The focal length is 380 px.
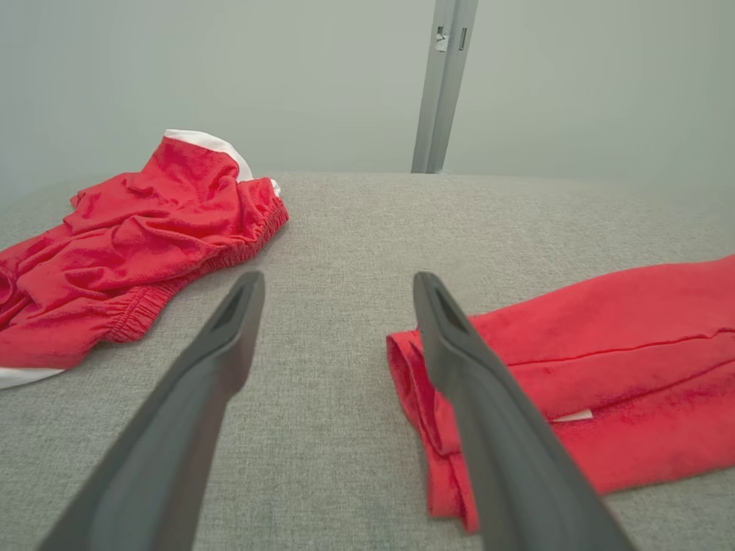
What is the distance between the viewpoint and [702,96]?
0.752 meters

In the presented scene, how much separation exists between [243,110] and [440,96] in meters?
0.369

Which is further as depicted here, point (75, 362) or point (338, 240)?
point (338, 240)

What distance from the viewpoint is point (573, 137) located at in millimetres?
781

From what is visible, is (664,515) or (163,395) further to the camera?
(664,515)

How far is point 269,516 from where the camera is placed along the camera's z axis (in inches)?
6.29

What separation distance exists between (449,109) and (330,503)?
0.715 m

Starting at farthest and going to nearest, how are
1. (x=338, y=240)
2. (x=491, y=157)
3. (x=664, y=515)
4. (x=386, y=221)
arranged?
1. (x=491, y=157)
2. (x=386, y=221)
3. (x=338, y=240)
4. (x=664, y=515)

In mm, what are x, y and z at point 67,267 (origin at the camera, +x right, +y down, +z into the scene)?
(-192, -5, 218)

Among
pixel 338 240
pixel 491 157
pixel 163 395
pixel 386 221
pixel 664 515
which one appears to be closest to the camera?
pixel 163 395

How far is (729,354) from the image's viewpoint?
0.220 meters

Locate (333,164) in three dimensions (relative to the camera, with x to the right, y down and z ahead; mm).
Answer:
(-69, -227, 746)

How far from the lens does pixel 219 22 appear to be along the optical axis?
573 millimetres

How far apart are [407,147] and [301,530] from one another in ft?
2.292

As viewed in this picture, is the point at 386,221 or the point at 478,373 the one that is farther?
the point at 386,221

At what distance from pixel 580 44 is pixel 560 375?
0.726m

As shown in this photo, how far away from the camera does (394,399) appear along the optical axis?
0.205 m

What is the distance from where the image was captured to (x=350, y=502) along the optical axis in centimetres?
16.8

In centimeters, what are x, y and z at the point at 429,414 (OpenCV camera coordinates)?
(2.9, 6.6, 18.3)

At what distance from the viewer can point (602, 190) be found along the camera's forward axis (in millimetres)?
454

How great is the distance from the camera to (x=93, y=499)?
0.049 meters

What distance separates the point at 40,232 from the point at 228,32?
0.470 meters

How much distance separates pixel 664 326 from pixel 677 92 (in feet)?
2.531
